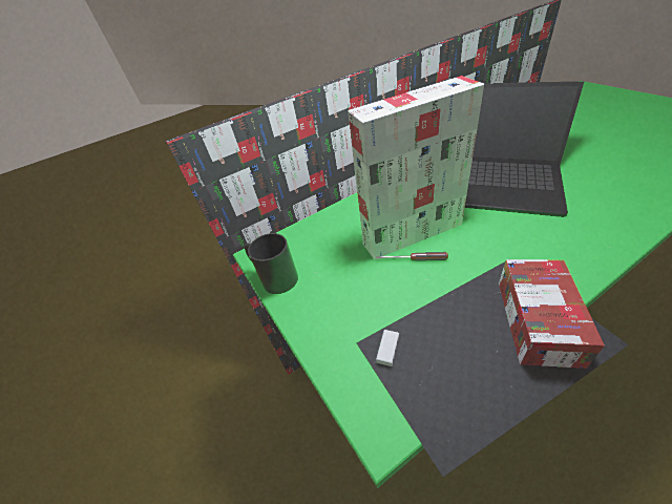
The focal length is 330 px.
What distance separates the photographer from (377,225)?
64.4 centimetres

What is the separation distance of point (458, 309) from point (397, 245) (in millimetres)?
185

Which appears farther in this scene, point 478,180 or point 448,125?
point 478,180

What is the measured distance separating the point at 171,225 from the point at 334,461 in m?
1.979

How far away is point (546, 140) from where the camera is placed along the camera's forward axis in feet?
2.693

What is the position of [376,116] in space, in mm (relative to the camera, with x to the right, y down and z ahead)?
(62, -208, 507)

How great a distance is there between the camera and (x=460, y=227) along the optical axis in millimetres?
740

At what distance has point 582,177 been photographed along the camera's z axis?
804mm

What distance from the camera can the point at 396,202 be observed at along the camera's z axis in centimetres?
62.6

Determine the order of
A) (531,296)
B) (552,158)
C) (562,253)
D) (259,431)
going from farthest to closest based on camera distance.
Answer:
(259,431) > (552,158) > (562,253) > (531,296)

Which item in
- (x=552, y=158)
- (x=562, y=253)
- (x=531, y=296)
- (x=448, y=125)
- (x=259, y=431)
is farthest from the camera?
(x=259, y=431)

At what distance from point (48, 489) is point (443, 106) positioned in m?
1.875

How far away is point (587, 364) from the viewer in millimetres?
479

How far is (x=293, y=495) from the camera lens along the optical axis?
1156 mm

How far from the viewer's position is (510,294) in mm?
546

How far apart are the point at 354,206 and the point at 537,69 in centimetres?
102.8

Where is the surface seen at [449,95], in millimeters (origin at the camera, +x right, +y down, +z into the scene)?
(181, -249, 527)

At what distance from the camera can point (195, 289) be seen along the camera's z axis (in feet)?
6.366

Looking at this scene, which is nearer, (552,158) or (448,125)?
(448,125)

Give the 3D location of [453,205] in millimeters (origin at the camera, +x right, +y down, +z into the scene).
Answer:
(244, -97, 692)

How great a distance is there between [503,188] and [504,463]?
3.137ft

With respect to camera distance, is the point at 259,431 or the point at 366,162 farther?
the point at 259,431

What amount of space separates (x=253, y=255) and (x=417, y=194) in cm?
34.0
